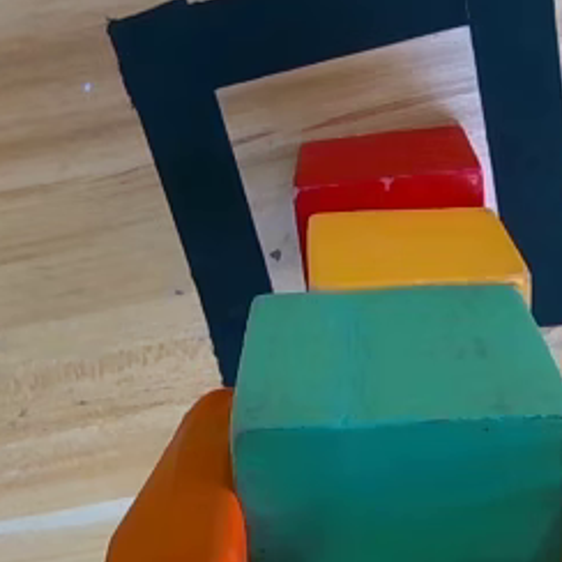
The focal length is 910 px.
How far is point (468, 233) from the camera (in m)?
0.166
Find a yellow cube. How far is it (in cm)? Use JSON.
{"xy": [413, 247], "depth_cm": 16.2}
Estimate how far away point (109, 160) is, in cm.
22.7
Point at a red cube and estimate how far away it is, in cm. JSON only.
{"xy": [385, 166], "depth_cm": 19.5}
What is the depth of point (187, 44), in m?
0.214
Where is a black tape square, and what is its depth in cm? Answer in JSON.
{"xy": [512, 84], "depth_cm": 21.8}
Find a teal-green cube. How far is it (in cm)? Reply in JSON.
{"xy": [401, 441], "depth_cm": 11.1}
